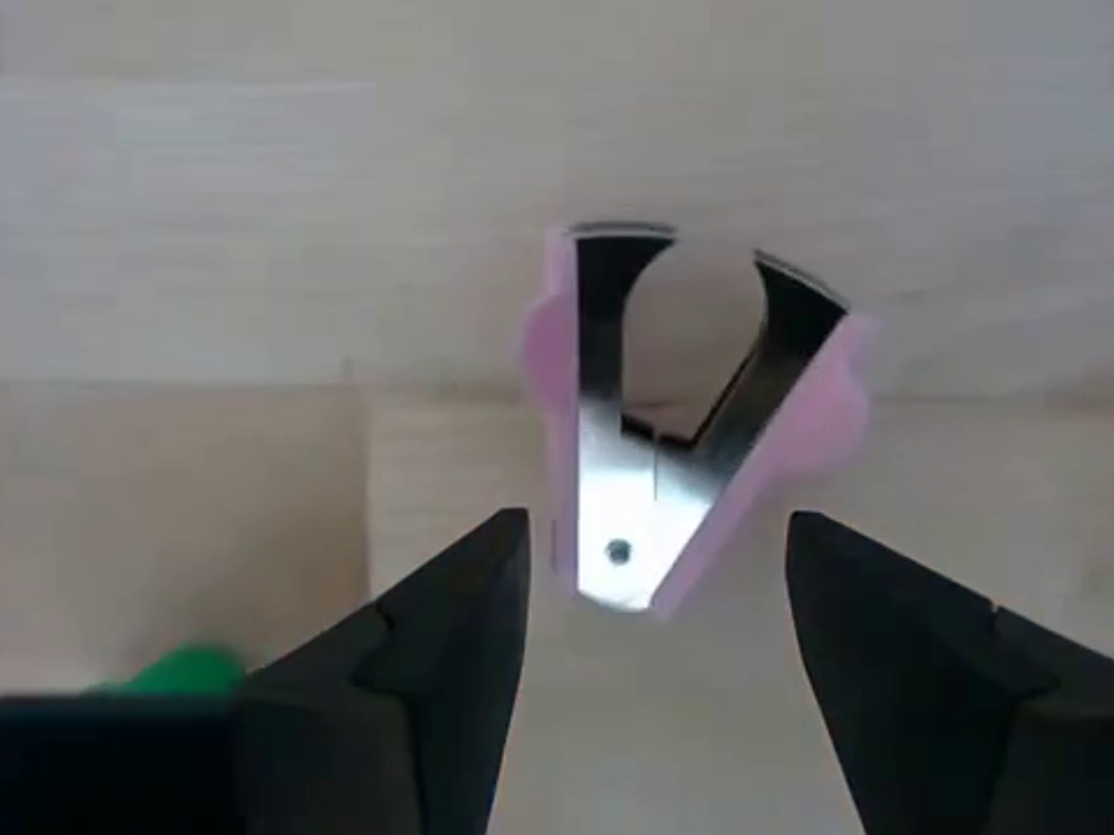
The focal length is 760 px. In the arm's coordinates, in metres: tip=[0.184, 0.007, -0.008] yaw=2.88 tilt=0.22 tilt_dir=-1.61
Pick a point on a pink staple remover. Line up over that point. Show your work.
Pink staple remover: pixel (632, 504)
Where the gripper would land: (667, 539)
Error right in the picture ≈ -0.006 m
Error up in the picture ≈ 0.006 m
Picture right, in the arm's axes = (cos(yaw), sin(yaw)) = (cos(2.88), sin(2.88)) = (-0.966, 0.259)
Picture up, in the arm's axes = (-sin(yaw), cos(yaw)) = (-0.259, -0.966)
Move = error right * picture right + error up * picture up = -0.006 * (-0.966, 0.259) + 0.006 * (-0.259, -0.966) = (0.004, -0.007) m
New position = tip + move = (0.184, 0.007) + (0.004, -0.007) = (0.188, 0.000) m
Length of the move = sqrt(0.004^2 + (-0.007)^2) = 0.008 m
Lined up already (within 0.02 m)? 0.008 < 0.02, so yes
